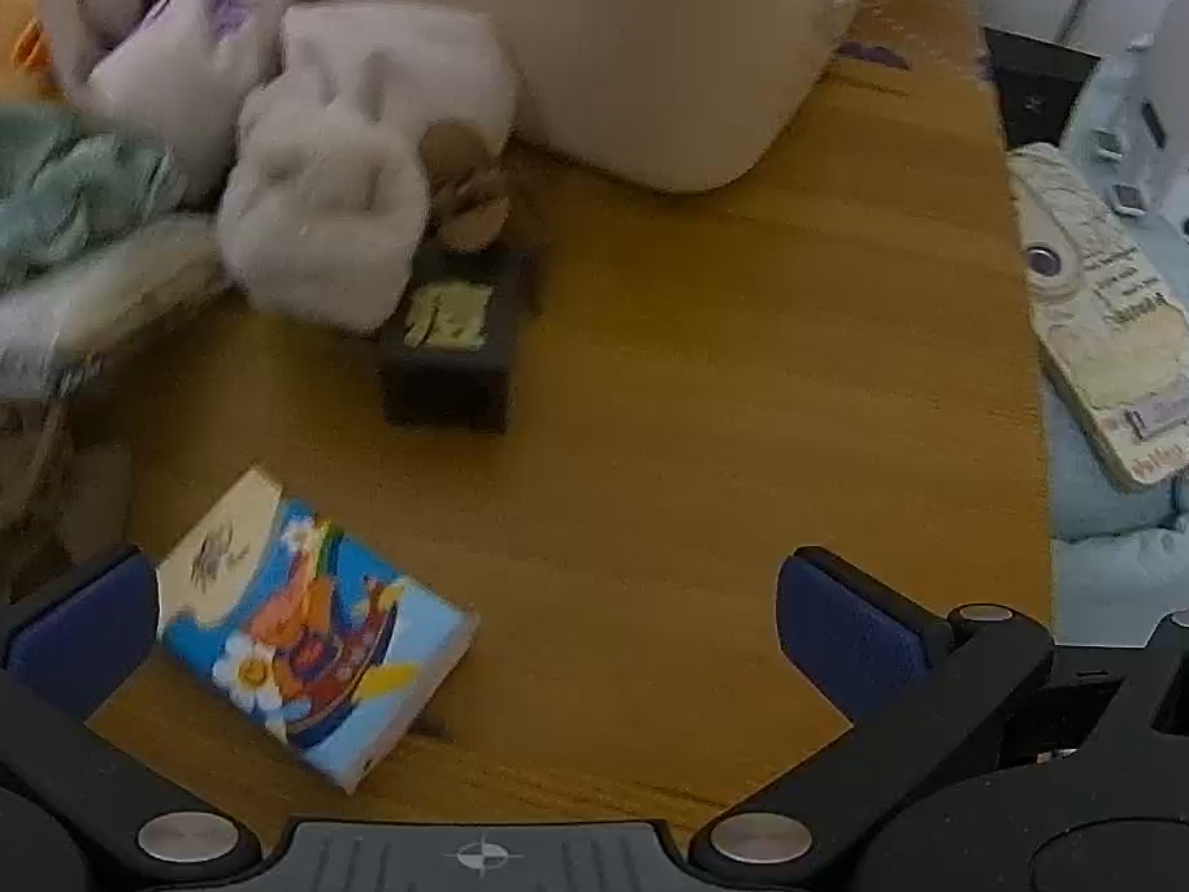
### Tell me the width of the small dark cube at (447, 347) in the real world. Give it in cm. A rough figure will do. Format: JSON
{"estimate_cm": 3}

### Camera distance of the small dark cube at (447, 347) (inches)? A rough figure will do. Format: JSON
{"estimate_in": 9}

